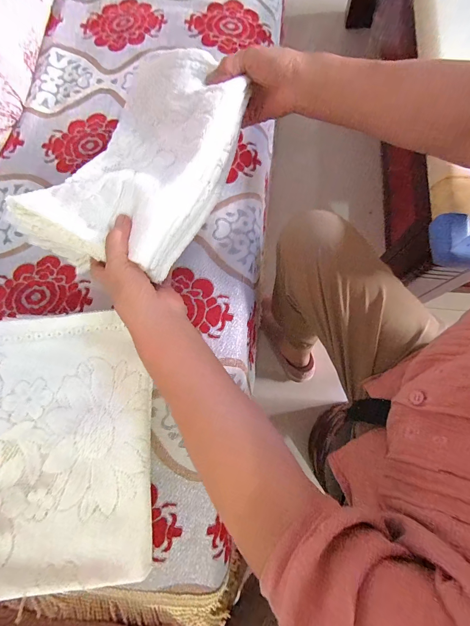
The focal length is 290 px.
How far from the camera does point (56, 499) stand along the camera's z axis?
1.080ft

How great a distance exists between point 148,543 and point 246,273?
371 mm

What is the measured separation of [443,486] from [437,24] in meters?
0.794

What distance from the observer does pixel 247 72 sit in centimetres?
36.6

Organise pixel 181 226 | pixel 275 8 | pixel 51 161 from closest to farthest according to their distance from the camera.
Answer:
pixel 181 226
pixel 51 161
pixel 275 8

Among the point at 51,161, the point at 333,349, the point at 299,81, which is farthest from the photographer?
the point at 51,161

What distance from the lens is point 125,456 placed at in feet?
1.084

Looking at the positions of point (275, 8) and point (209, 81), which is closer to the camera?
point (209, 81)

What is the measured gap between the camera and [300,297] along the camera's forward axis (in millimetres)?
463

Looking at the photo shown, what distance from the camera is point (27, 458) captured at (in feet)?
1.143

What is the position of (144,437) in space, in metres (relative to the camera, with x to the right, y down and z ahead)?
(-0.107, 0.147, 0.339)

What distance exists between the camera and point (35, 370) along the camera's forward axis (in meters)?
0.375

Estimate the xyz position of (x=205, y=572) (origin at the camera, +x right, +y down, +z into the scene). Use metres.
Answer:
(-0.038, 0.337, 0.371)

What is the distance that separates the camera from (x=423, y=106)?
0.321 meters

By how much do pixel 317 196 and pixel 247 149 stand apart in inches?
21.37

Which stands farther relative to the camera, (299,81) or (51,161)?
(51,161)

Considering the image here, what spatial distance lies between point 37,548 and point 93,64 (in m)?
0.798

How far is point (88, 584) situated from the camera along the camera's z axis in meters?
0.305

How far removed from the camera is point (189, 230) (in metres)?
0.338

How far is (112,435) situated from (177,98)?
1.404 ft

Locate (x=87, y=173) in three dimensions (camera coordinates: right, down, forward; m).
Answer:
(-0.187, -0.177, 0.365)

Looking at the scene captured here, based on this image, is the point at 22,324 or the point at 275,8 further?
the point at 275,8

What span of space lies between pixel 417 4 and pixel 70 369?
85.8cm
